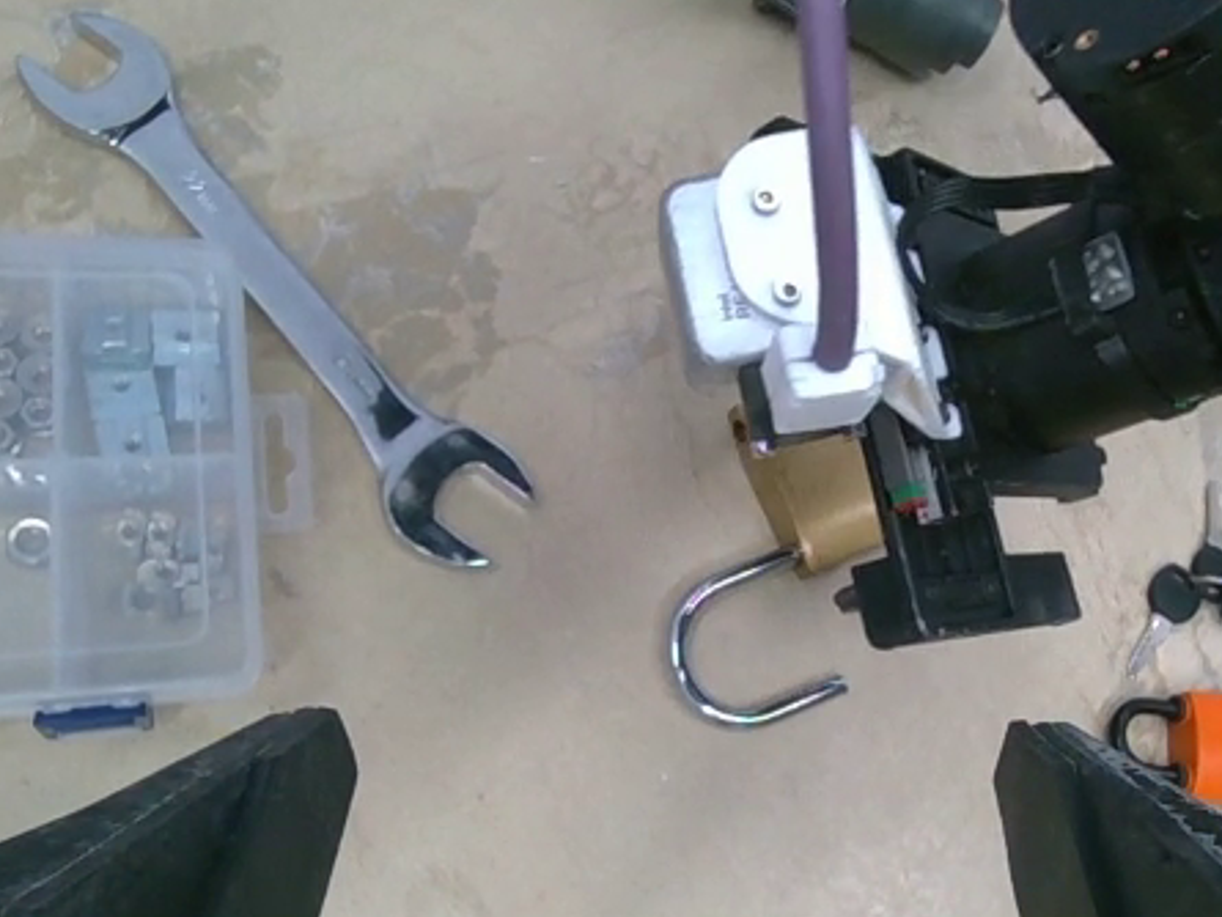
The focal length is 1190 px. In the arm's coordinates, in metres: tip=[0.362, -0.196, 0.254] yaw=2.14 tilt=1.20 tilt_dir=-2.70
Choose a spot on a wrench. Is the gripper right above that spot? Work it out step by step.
Wrench: at (119, 113)
Where the gripper would land: (460, 877)
Gap right in the picture ≈ -0.132 m
Gap up in the picture ≈ 0.237 m
Picture right, in the arm's axes = (cos(yaw), sin(yaw)) = (cos(2.14), sin(2.14)) = (-0.539, 0.842)
Picture up, in the arm's axes = (-sin(yaw), cos(yaw)) = (-0.842, -0.539)
Move = gap right × picture right + gap up × picture up = -0.132 × (-0.539, 0.842) + 0.237 × (-0.842, -0.539) = (-0.128, -0.239) m
Target = tip + move = (0.362, -0.196) + (-0.128, -0.239) = (0.234, -0.435) m
Distance to move = √((-0.128)² + (-0.239)²) = 0.271 m
Lined up (within 0.02 m)? 0.271 ≥ 0.02, so no
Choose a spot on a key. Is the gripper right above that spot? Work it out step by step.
Key: at (1171, 594)
Where the gripper would land: (460, 877)
Gap right in the picture ≈ 0.280 m
Gap up in the picture ≈ 0.120 m
Picture right, in the arm's axes = (cos(yaw), sin(yaw)) = (cos(2.14), sin(2.14)) = (-0.539, 0.842)
Picture up, in the arm's axes = (-sin(yaw), cos(yaw)) = (-0.842, -0.539)
Move = gap right × picture right + gap up × picture up = 0.280 × (-0.539, 0.842) + 0.120 × (-0.842, -0.539) = (-0.252, 0.171) m
Target = tip + move = (0.362, -0.196) + (-0.252, 0.171) = (0.110, -0.025) m
Distance to move = √((-0.252)² + 0.171²) = 0.305 m
Lined up (within 0.02 m)? 0.305 ≥ 0.02, so no
